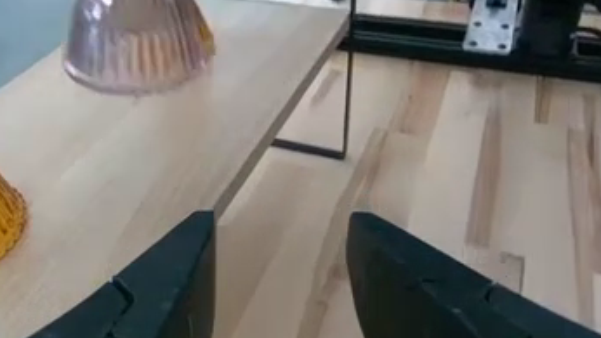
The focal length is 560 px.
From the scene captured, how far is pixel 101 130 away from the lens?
32.6 cm

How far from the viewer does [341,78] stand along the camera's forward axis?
25.42 inches

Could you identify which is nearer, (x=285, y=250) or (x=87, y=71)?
(x=87, y=71)

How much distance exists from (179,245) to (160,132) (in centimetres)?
24.7

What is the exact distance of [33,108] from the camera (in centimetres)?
34.6

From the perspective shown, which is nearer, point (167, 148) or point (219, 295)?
point (167, 148)

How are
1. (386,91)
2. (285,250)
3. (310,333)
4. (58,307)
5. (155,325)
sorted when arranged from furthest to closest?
1. (386,91)
2. (285,250)
3. (310,333)
4. (58,307)
5. (155,325)

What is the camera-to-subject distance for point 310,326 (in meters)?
0.395

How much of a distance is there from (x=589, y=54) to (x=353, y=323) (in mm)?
446

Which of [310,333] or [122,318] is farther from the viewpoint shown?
[310,333]

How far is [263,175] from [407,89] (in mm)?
209

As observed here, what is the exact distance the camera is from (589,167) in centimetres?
52.2

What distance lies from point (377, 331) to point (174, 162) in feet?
0.739

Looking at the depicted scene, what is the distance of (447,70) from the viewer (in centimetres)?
66.0

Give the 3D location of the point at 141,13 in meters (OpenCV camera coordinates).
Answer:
(-0.069, -0.068, 0.234)

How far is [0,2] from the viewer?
2.955m

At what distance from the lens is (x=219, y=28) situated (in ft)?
1.404

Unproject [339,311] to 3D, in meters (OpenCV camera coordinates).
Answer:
(0.026, 0.099, 0.406)

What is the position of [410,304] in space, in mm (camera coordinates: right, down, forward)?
(15, 19, 81)

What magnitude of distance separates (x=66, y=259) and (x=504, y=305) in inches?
8.65

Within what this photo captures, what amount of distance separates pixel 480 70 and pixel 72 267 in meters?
0.537

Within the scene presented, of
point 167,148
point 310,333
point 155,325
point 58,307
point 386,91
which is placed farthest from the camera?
point 386,91

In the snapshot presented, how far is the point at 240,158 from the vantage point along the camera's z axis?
304 millimetres
